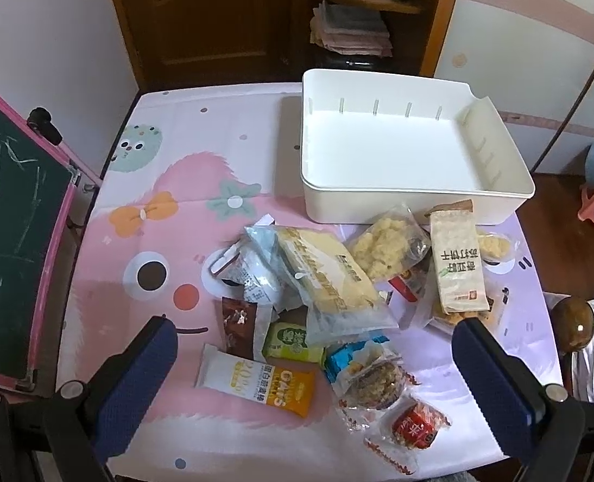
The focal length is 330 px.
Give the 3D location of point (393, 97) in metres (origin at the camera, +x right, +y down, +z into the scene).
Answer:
(0.164, -0.245, 0.518)

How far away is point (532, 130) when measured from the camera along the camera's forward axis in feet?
3.70

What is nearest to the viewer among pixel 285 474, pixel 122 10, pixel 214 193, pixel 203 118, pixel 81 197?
pixel 285 474

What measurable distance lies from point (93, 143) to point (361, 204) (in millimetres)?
1308

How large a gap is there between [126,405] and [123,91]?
5.775 feet

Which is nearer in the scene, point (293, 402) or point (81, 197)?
point (293, 402)

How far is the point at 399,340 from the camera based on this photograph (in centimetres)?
36.4

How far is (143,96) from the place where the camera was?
0.59 m

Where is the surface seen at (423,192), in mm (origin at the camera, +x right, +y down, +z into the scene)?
(145, -55, 363)

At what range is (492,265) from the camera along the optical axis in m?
0.41

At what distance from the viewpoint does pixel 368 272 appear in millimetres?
384

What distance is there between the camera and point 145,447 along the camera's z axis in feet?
0.98

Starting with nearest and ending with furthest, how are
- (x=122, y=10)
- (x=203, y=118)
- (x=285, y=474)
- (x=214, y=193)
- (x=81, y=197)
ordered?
(x=285, y=474) < (x=214, y=193) < (x=203, y=118) < (x=81, y=197) < (x=122, y=10)

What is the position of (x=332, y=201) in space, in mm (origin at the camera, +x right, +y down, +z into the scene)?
(41, -45, 387)

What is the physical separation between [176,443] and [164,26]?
5.510ft

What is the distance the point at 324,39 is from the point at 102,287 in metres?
1.11

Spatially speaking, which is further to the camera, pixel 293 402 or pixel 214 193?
pixel 214 193

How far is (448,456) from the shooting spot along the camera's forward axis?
0.29 m

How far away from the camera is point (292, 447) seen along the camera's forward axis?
1.008 ft

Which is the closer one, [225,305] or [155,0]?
[225,305]

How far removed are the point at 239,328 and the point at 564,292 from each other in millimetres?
1417

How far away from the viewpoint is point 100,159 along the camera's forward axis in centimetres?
128.3

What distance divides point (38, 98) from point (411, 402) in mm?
1272
